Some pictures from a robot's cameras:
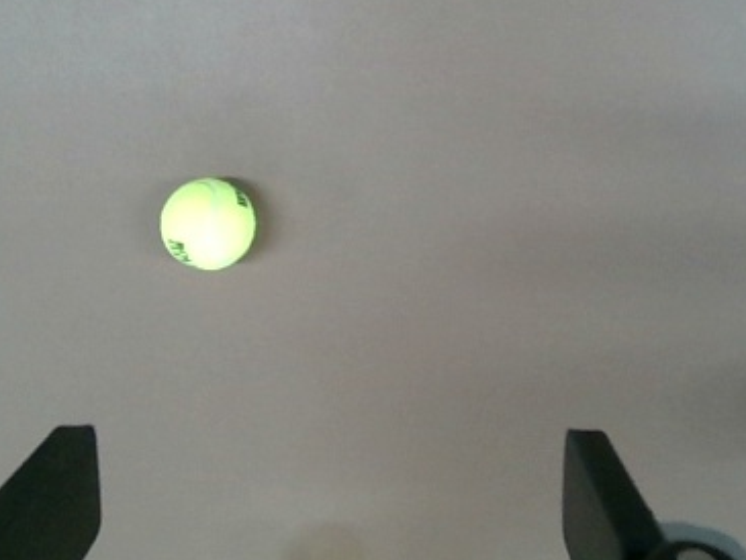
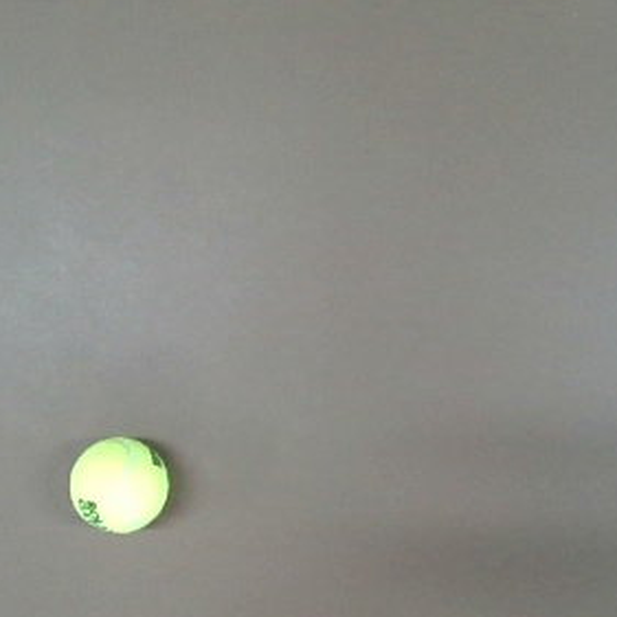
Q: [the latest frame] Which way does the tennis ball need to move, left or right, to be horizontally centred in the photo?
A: right
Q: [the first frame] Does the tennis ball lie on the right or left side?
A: left
